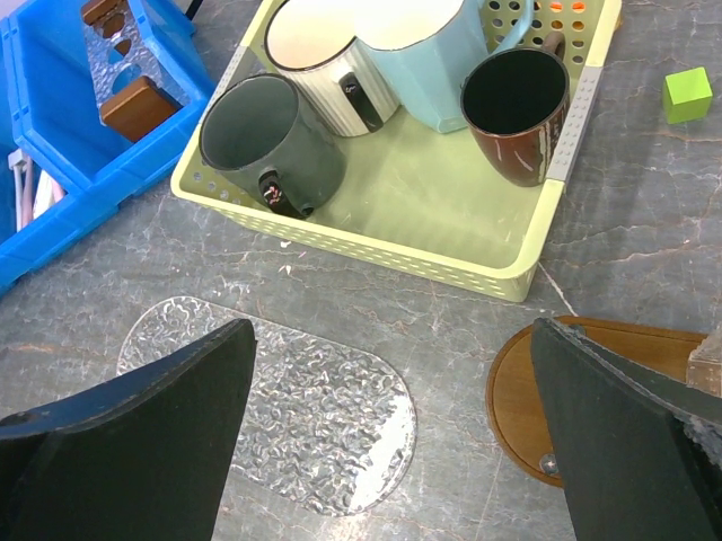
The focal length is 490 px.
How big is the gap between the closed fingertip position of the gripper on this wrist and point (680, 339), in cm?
21.0

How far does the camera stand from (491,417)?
0.958 feet

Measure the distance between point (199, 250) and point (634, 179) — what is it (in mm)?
381

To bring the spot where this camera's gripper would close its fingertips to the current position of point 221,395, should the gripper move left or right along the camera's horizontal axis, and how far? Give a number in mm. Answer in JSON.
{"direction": "left", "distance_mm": 44}

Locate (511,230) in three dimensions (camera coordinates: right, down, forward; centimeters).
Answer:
(11.2, -3.0, 35.4)

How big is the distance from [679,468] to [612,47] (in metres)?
0.400

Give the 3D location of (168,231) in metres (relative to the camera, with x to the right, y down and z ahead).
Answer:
(-0.192, -0.039, 0.505)

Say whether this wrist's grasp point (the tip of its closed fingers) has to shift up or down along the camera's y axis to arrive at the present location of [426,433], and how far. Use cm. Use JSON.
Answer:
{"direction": "down", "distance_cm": 9.5}

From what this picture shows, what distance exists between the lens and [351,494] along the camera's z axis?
339 millimetres

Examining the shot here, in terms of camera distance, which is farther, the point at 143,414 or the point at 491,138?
the point at 491,138

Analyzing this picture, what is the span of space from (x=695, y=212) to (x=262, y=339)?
33.6cm

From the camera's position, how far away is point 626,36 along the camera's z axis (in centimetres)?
37.1

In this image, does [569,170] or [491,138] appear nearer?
[569,170]

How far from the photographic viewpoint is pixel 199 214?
1.625 feet

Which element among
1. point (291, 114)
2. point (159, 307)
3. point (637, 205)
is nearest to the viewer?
point (637, 205)

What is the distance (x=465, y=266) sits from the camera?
0.273 metres

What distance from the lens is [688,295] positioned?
293mm

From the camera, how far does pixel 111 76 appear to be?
20.28 inches

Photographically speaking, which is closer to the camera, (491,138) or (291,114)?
(491,138)

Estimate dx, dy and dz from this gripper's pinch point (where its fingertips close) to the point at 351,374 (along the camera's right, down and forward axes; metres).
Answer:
(-0.016, 0.061, 0.220)

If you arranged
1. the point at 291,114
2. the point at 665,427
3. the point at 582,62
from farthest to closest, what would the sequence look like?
the point at 291,114 → the point at 582,62 → the point at 665,427

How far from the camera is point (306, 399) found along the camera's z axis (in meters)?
0.378

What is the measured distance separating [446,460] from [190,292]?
28.0 centimetres

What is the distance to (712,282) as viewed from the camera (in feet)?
0.952

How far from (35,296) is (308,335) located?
0.351 m

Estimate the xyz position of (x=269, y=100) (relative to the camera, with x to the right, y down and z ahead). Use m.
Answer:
(-0.074, -0.139, 0.405)

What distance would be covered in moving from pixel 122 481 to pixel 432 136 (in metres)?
0.374
